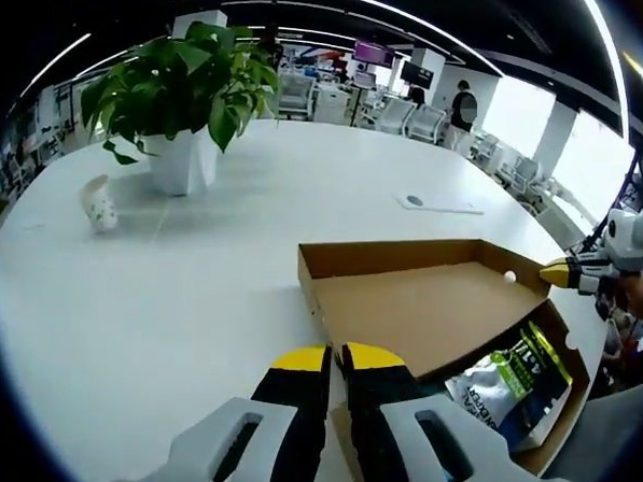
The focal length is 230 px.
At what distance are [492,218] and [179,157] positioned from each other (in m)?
0.740

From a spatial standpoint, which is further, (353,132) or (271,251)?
(353,132)

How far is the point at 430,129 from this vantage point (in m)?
2.855

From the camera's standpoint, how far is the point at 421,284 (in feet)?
0.812

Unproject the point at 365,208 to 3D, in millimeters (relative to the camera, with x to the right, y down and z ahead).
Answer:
(81, -61, 411)

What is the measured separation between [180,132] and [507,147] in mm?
5157

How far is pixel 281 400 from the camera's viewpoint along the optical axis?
0.063m

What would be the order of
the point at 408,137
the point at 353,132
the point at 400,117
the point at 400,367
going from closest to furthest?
the point at 400,367, the point at 353,132, the point at 400,117, the point at 408,137

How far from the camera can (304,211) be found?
375mm

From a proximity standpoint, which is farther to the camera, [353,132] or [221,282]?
[353,132]

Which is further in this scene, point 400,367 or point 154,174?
point 154,174

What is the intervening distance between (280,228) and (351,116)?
279.4cm

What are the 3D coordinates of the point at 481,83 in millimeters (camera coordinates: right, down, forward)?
(4006, -4122, 3664)

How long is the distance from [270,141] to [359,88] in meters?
2.975

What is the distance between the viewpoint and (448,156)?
894mm

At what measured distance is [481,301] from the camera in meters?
0.200

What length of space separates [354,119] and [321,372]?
2940 mm

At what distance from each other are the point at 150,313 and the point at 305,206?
291 mm

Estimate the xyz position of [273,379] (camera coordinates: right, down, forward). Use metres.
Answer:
(-0.020, 0.053, 0.075)

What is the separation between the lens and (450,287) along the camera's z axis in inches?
9.31

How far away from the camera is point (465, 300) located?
20.6 centimetres

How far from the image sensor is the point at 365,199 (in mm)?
434

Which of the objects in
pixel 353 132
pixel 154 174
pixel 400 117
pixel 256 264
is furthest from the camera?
pixel 400 117
